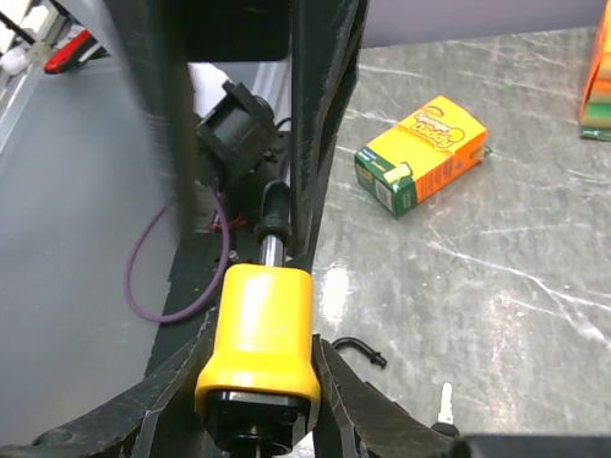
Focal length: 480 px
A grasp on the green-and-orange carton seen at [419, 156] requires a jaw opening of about eight centimetres.
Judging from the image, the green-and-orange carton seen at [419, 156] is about thirteen centimetres long.
